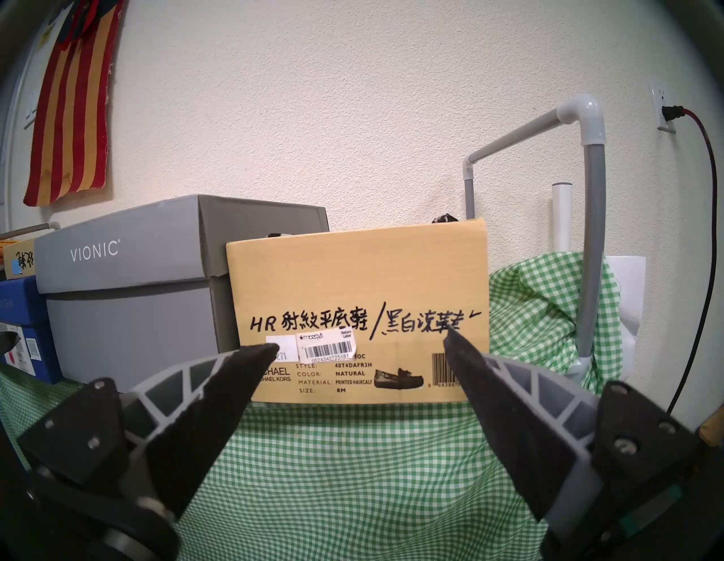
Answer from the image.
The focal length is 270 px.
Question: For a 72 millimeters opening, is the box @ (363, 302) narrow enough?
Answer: no

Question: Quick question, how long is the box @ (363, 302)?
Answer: 137 millimeters, roughly.

